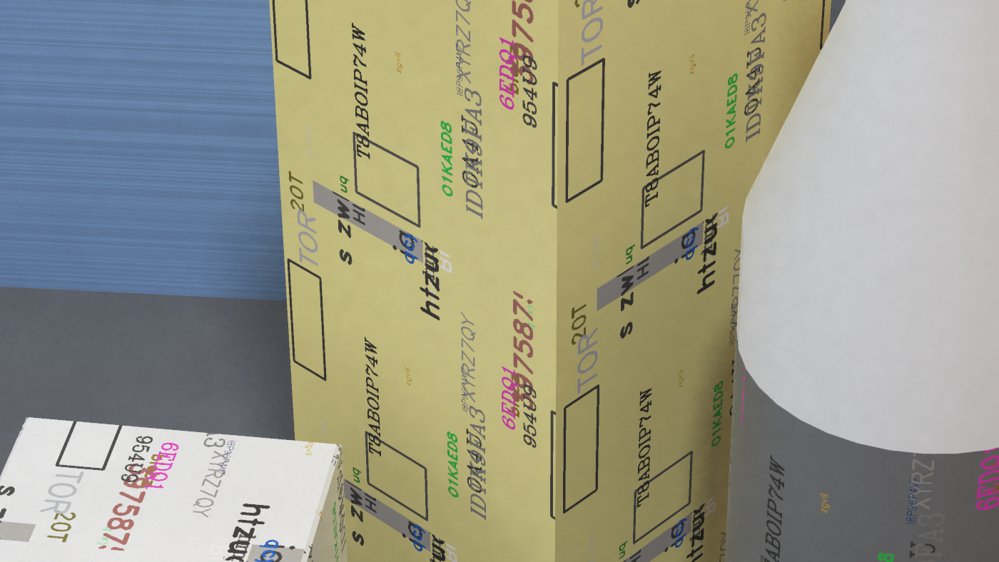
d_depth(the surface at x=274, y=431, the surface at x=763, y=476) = 16.9 centimeters
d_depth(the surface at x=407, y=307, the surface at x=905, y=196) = 8.2 centimeters
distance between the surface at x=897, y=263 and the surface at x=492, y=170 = 7.8 centimeters
